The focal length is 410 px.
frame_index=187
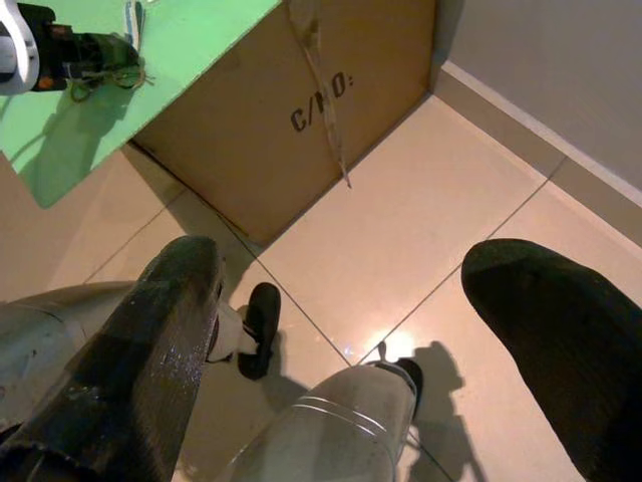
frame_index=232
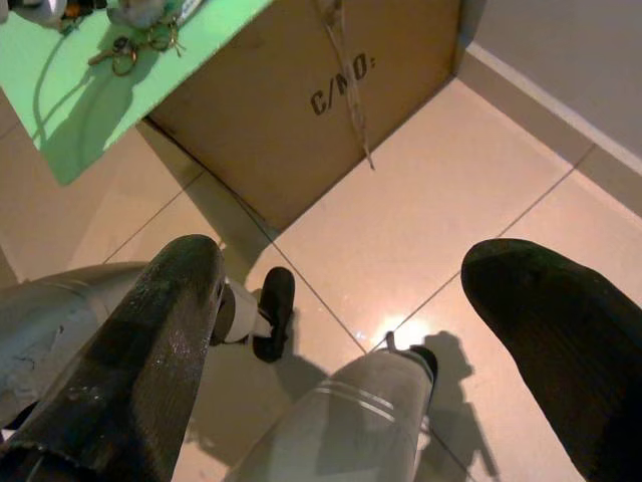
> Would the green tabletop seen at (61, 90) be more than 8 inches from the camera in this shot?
Yes
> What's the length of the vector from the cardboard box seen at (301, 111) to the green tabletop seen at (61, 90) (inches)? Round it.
11 inches
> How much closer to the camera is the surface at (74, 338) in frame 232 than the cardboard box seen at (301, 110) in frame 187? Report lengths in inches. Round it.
11 inches
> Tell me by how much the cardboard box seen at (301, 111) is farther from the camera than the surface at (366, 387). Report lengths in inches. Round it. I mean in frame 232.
13 inches
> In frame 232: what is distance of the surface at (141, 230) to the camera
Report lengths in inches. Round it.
34 inches
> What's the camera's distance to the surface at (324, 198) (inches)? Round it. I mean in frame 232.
31 inches
